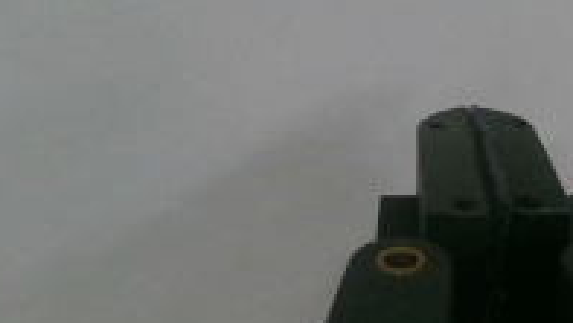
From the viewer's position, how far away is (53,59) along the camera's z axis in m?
0.129

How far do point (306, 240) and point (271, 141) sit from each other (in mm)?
21

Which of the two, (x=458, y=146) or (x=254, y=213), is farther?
(x=254, y=213)

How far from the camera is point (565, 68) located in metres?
0.132

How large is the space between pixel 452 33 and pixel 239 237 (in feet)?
0.204

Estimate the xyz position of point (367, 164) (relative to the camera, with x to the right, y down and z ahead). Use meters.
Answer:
(0.016, 0.001, 0.124)

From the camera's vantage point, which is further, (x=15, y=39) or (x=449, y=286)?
(x=15, y=39)

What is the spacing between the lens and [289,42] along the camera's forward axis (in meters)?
0.132

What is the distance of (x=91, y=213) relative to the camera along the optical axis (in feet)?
0.397

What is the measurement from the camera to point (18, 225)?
12.0 centimetres

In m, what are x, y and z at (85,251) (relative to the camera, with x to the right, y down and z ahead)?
(-0.034, 0.016, 0.119)

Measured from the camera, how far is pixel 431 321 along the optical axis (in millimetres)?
61

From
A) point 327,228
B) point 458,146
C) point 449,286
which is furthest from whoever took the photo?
point 327,228

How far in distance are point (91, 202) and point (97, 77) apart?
0.024 m

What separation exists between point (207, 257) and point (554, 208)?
0.066 m

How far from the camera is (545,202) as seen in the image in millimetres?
74

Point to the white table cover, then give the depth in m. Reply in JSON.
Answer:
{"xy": [79, 24], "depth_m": 0.132}

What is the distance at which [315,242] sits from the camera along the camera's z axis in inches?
4.72
